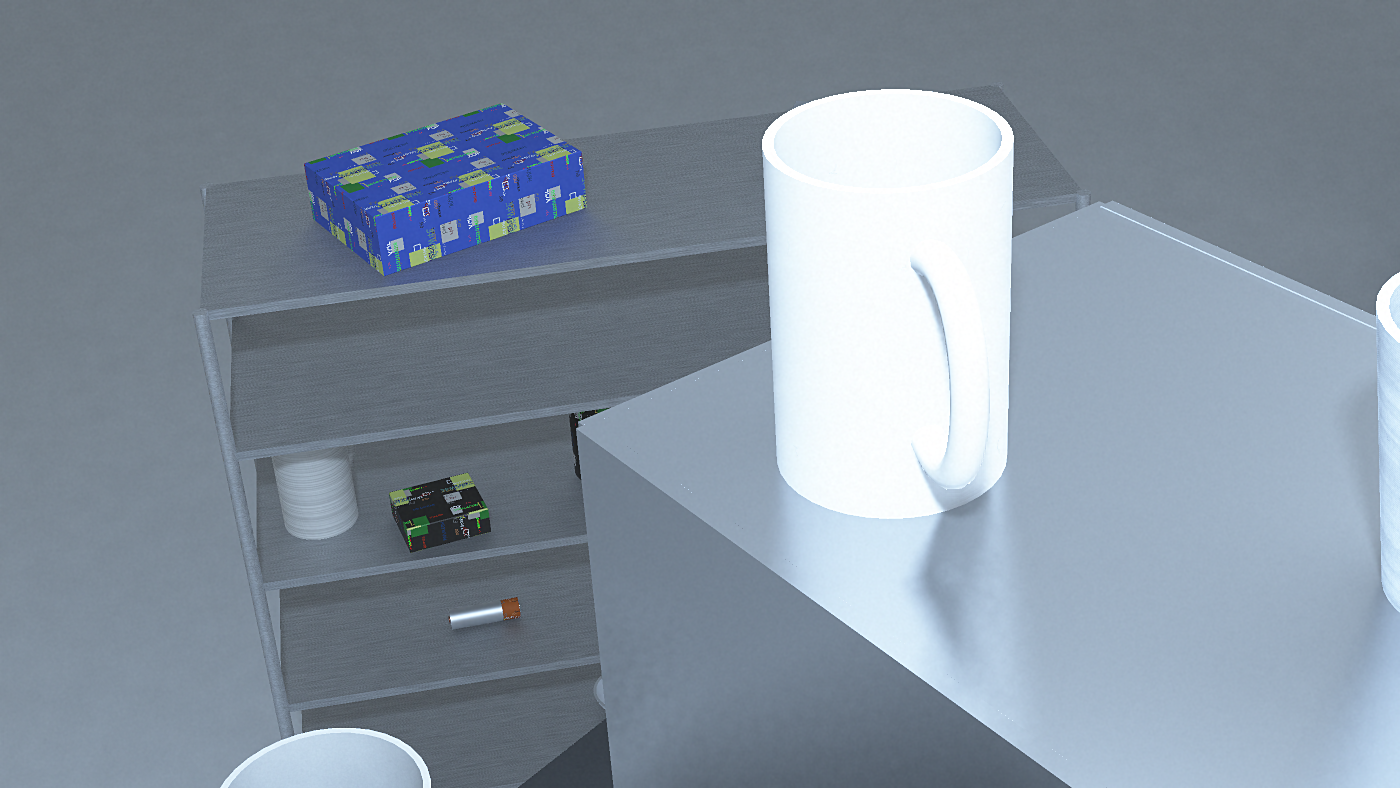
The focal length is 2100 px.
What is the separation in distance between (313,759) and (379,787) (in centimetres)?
2.9

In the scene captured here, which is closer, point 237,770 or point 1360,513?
point 1360,513

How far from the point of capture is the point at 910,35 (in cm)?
418.7

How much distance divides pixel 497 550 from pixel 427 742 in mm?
313

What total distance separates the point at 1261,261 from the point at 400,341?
1.733 m

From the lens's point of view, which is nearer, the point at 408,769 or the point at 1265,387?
the point at 1265,387

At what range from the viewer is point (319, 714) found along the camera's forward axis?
87.73 inches

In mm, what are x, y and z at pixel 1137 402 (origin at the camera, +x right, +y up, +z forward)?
(131, -3, 628)

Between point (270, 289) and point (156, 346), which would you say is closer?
point (270, 289)

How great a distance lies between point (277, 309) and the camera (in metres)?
1.805

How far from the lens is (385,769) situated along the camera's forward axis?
33.40 inches

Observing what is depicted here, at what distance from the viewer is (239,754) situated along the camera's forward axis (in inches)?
95.13

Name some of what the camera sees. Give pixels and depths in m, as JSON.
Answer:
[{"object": "mug", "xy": [885, 298], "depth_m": 0.547}]

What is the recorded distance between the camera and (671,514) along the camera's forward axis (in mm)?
601

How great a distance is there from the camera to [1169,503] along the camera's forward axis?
22.90 inches

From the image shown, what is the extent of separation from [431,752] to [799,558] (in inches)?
65.21

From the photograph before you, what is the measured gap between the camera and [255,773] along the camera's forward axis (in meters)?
0.837

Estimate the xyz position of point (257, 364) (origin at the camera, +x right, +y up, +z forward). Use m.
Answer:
(-0.423, 0.028, 2.002)
